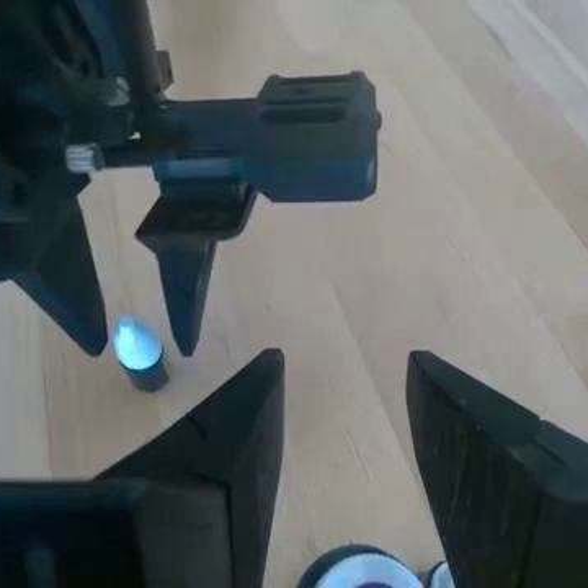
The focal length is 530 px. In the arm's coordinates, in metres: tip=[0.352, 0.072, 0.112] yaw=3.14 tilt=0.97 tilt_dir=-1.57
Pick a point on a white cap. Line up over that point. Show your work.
White cap: at (136, 343)
Spot straight below the gripper: (329, 514)
Error right in the image ≈ -0.079 m
Error up in the image ≈ 0.059 m
Image right, in the arm's axes = (cos(yaw), sin(yaw)) = (cos(3.14), sin(3.14)) = (-1.000, 0.002)
Image up, in the arm's axes = (-sin(yaw), cos(yaw)) = (-0.002, -1.000)
Move = error right × image right + error up × image up = -0.079 × (-1.000, 0.002) + 0.059 × (-0.002, -1.000) = (0.079, -0.059) m
New position = tip + move = (0.352, 0.072) + (0.079, -0.059) = (0.431, 0.013) m
Length of the move = √(0.079² + (-0.059)²) = 0.099 m
Already lined up (within 0.02 m)? 0.099 ≥ 0.02, so no
